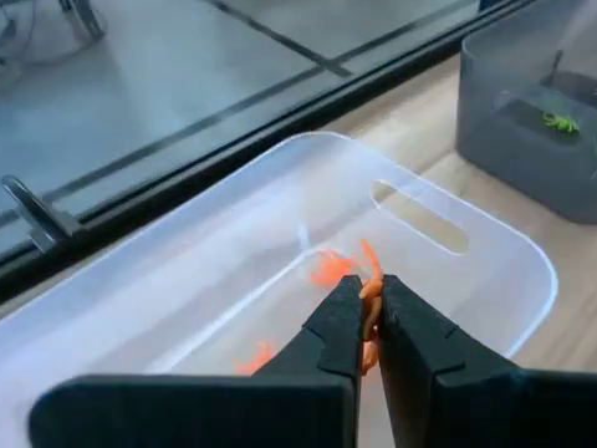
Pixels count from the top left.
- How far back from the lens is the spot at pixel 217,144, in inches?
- Somewhere near 12.7 in.
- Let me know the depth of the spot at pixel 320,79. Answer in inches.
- The depth is 84.4 in.
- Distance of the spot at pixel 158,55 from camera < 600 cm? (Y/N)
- Y
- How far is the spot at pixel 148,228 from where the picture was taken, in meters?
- It's roughly 0.284 m from the lens.
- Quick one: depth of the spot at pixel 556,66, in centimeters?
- 36.4 cm.
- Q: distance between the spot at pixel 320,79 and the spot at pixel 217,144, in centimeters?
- 196.3 cm or so.
